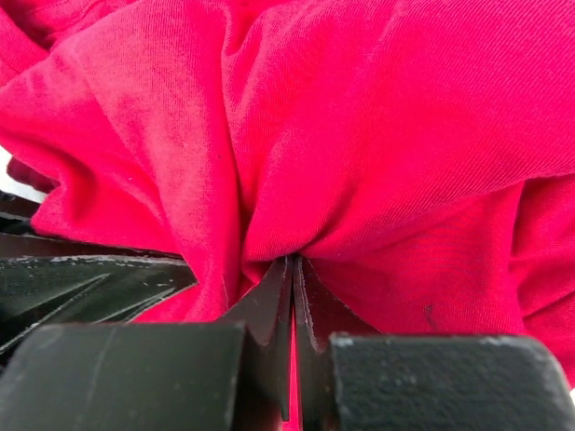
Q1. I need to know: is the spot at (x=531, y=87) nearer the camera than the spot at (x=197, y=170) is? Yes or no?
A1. Yes.

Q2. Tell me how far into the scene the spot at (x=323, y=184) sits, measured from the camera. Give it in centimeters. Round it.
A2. 11

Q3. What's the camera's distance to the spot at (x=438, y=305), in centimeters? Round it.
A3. 14

